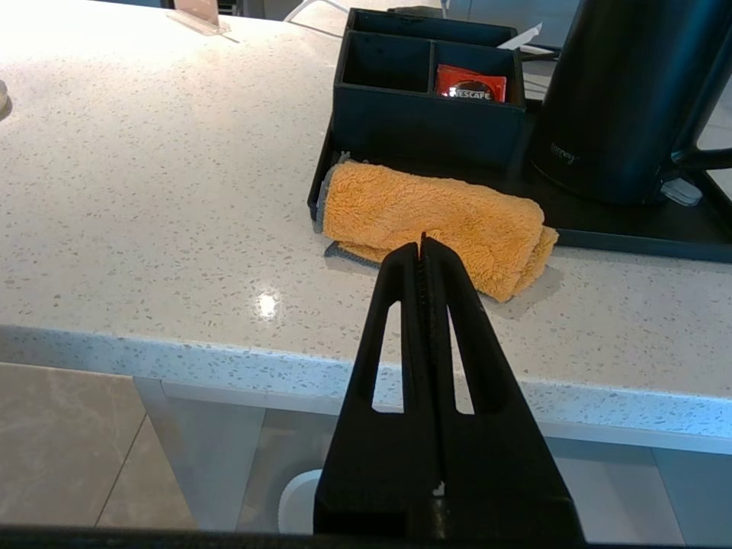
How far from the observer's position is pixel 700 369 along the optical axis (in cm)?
29.9

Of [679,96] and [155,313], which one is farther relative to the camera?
[679,96]

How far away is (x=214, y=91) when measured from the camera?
1.659ft

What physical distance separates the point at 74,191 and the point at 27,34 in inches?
12.72

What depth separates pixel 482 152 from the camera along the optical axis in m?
0.430

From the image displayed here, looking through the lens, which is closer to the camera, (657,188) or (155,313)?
(155,313)

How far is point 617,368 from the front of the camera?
0.295 metres

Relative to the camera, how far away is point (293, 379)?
0.292m

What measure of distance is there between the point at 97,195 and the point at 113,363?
14.5 centimetres

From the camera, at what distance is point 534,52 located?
0.624 meters

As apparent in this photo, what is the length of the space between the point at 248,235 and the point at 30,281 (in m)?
0.135

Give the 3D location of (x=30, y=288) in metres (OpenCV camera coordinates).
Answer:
(-0.205, 0.009, 0.304)

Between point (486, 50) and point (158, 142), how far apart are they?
30.6cm

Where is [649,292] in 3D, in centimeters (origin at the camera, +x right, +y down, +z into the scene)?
(20.2, 1.3, 34.6)

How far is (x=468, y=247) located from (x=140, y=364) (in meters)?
0.213

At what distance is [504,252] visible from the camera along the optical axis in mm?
313

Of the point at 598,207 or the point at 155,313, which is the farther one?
the point at 598,207

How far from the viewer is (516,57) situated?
0.441 m

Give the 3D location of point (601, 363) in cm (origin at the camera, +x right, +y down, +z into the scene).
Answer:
(14.4, 5.4, 29.7)

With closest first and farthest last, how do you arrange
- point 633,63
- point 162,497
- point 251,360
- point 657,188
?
point 251,360 → point 633,63 → point 657,188 → point 162,497

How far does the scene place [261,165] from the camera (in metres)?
0.417

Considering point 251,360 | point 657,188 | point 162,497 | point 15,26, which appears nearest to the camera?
point 251,360

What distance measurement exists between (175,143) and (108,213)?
0.102 metres
